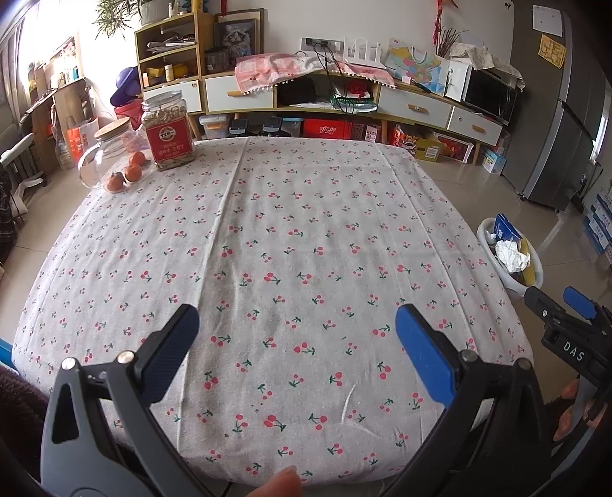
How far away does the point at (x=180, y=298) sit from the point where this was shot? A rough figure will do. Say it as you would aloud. Nine inches
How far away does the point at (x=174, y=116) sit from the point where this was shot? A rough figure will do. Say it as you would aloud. Fourteen inches
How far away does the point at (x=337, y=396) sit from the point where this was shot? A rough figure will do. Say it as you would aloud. Seven inches
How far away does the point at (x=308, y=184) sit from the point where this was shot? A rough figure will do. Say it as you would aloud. Fifteen inches
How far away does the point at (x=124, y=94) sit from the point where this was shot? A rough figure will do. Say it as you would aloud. Thirty-seven inches
